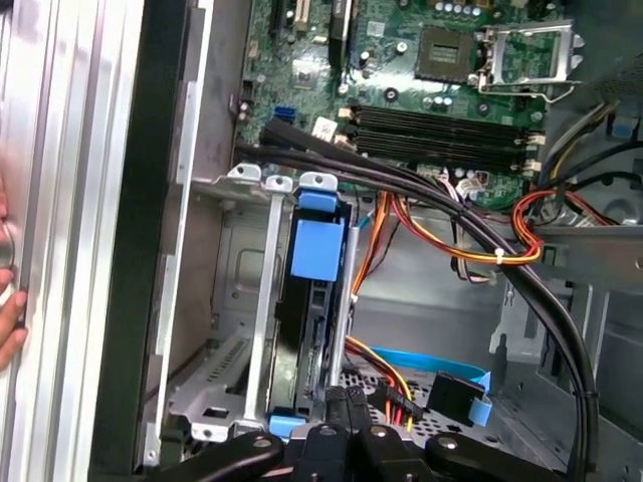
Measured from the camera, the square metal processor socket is 0.315 m away.
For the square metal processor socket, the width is 0.041 m.
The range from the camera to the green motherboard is 0.317 m.
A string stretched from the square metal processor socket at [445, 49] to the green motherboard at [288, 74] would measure 0.127 m.
